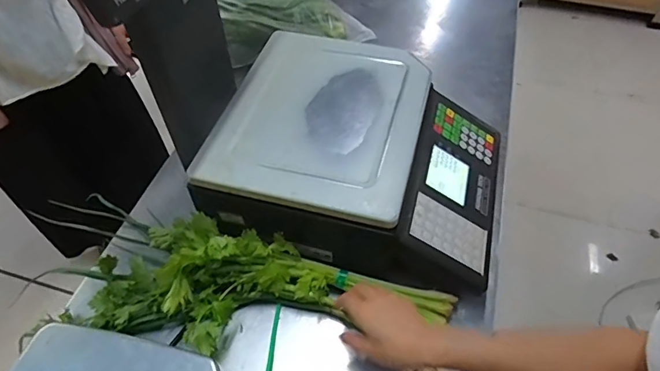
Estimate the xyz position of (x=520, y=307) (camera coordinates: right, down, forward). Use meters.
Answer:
(0.814, 0.523, 1.931)

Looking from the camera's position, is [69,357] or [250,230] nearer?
[69,357]

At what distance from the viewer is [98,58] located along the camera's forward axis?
1.060m

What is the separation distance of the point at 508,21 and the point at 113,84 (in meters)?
1.020

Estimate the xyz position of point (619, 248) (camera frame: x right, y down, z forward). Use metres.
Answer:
(1.112, 0.243, 1.736)

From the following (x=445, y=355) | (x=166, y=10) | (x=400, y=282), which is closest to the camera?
(x=445, y=355)

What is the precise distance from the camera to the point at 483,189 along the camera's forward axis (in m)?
0.710

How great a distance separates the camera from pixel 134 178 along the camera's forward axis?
121.0 cm

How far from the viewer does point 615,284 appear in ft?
5.850

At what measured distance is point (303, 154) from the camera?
635 mm

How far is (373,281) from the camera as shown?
2.137 ft

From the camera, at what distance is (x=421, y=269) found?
61.9 cm

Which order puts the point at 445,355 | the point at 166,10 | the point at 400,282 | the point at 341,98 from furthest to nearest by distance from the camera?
the point at 341,98 > the point at 400,282 > the point at 166,10 > the point at 445,355

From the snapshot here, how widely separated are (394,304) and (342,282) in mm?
140

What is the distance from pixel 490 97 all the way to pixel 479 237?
16.96 inches

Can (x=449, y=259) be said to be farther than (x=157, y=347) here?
Yes

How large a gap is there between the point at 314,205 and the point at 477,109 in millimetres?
544

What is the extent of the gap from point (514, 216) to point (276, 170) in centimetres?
150.9

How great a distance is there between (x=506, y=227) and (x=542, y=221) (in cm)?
14.1

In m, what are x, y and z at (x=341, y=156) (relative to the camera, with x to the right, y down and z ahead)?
(0.016, -0.040, 0.629)

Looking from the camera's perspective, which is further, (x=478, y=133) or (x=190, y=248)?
(x=478, y=133)

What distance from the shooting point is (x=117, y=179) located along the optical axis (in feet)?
3.868

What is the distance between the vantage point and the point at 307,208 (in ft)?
1.931
